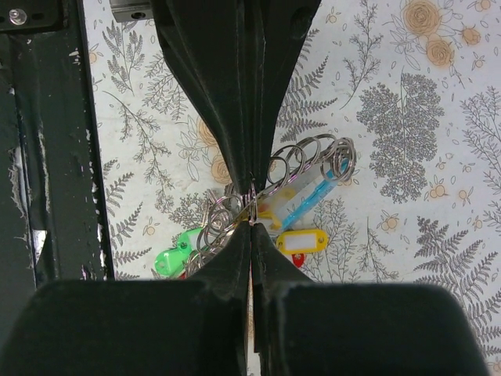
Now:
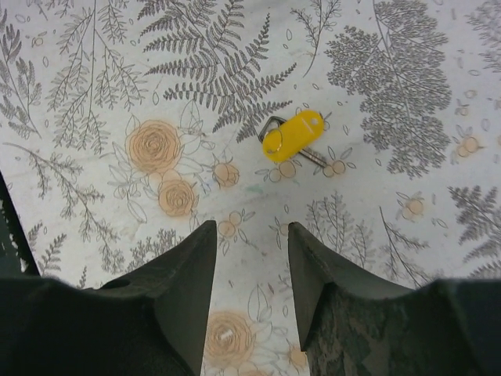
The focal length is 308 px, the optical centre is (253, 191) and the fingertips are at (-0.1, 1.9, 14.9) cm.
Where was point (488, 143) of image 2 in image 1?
[451, 193]
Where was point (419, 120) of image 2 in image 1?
[410, 163]
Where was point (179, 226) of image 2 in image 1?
[221, 191]
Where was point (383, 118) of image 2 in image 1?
[387, 155]
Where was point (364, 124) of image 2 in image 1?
[372, 156]
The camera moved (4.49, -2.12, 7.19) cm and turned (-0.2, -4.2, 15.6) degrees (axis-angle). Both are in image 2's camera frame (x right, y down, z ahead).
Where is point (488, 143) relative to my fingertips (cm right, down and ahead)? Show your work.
Match in image 1: (451, 193)
Lens distortion: small
Without the rotation = (451, 193) rotated by (0.2, 4.2, -15.6) degrees = (477, 133)
Disparity in x = 477 − 488 = -11 px
Pixels from centre = 477 − 253 = 224 px
Depth = (focal length × move right − pixels from centre × move ahead) / disparity = (308 × 4.49 − 224 × 7.19) / (-11) = (1382.92 − 1610.56) / (-11) = -227.64 / (-11) = 20.7 cm
Right of the camera ≈ 16.1 cm
Down from the camera ≈ -3.3 cm
Offset = (right, down, depth) − fingertips = (16.1, -3.3, 20.7) − (-0.1, 1.9, 14.9) = (16.2, -5.2, 5.8) cm
Between the fingers? no
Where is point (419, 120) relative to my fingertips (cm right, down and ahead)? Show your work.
Match in image 1: (410, 163)
Lens distortion: small
Without the rotation = (410, 163) rotated by (0.2, 4.2, -15.6) degrees = (425, 115)
Disparity in x = 425 − 419 = 6 px, too small to triangulate
Depth ≈ 21.7 cm
Right of the camera = (x − centre x) × depth / focal length = (419 − 253) × 21.7 / 308 = 11.7 cm
Down from the camera = (y − centre y) × depth / focal length = (120 − 191) × 21.7 / 308 = -5.0 cm
Offset = (right, down, depth) − fingertips = (11.7, -5.0, 21.7) − (-0.1, 1.9, 14.9) = (11.8, -6.9, 6.8) cm
Between the fingers? no
